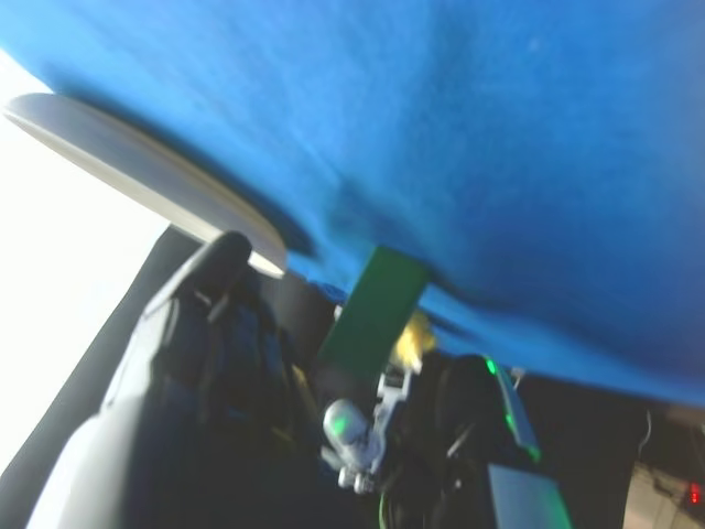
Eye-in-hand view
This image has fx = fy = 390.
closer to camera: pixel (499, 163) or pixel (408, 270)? Pixel (499, 163)
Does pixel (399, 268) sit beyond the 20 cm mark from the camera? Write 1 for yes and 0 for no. 0
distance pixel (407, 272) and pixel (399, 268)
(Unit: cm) Roughly 0.3 cm
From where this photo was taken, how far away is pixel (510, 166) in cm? Roughly 6.1 cm
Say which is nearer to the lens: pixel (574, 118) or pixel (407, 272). Pixel (574, 118)
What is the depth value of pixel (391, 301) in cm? Roughly 14.2 cm
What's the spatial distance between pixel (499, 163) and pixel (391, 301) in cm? Roughly 8.5 cm
